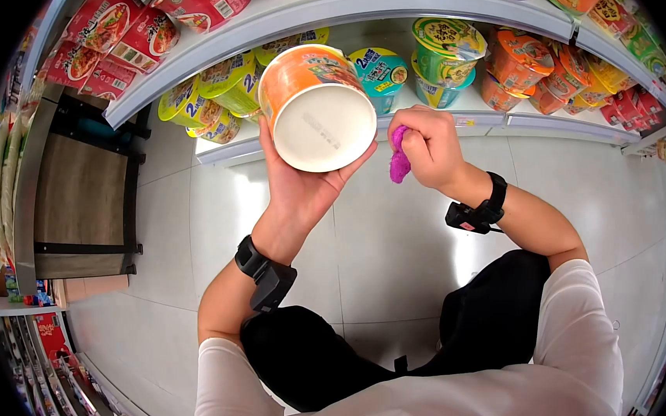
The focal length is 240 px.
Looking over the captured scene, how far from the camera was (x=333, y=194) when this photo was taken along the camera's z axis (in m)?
0.286

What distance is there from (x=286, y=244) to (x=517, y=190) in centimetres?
29.7

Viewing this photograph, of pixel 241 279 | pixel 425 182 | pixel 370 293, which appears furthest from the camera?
pixel 370 293

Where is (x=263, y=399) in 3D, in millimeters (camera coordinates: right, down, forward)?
(-84, 222, 203)

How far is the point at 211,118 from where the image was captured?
0.486 metres

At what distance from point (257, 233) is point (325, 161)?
0.117 metres

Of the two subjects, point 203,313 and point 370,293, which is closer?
point 203,313

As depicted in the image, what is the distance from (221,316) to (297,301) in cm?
47.4

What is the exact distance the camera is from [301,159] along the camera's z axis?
0.849 ft

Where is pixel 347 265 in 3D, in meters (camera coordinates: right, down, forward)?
(0.040, 0.163, 0.670)

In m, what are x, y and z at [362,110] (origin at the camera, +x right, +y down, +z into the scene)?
(0.029, -0.100, 0.228)

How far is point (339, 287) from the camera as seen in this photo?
0.670m

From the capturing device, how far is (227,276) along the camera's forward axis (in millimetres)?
288

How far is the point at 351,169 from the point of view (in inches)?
11.08

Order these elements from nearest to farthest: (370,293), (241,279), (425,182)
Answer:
(425,182) < (241,279) < (370,293)

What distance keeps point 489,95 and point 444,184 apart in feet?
1.261

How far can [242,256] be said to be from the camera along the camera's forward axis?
0.892 feet

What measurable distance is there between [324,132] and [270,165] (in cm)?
7.3

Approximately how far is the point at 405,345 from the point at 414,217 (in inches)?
15.27

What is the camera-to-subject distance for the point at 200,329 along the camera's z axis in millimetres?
276

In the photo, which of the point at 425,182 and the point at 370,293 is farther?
the point at 370,293

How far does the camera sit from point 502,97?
40.0 cm
